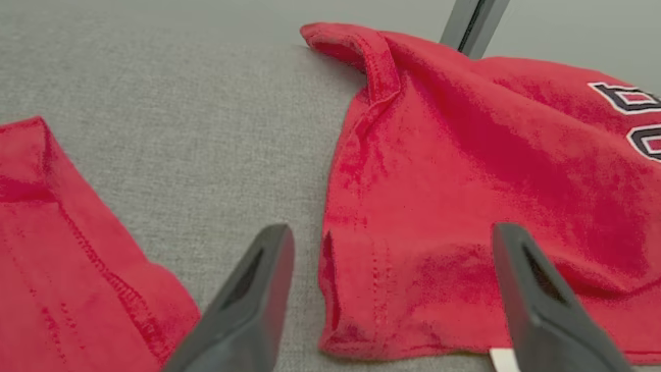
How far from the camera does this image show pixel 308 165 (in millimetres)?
226

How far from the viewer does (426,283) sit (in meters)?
0.17

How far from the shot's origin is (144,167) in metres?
0.20

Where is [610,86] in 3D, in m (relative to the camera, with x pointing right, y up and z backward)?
(0.178, 0.065, -0.298)

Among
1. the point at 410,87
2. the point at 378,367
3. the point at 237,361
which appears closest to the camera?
the point at 237,361

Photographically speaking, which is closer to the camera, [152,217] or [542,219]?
[152,217]

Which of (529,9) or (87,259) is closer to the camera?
(87,259)

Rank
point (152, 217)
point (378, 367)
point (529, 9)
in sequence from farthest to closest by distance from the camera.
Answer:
point (529, 9), point (152, 217), point (378, 367)

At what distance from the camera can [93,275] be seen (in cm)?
15.1

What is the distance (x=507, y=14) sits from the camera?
2.074 feet

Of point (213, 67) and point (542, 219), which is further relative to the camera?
point (213, 67)

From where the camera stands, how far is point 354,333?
0.15 metres

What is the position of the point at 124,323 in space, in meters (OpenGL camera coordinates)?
(-0.054, -0.036, -0.139)

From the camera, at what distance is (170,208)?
0.19 m

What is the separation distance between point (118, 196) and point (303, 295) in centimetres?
7.5

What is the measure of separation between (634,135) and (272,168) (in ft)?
0.72

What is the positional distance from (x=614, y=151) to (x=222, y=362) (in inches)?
7.80

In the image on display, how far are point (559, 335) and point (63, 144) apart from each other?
0.19 metres

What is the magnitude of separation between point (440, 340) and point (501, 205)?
0.09m

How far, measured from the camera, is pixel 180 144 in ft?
0.72

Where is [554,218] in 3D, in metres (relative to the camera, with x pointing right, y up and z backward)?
(0.102, -0.015, -0.217)

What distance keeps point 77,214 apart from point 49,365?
0.201 ft

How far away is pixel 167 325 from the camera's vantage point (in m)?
0.15
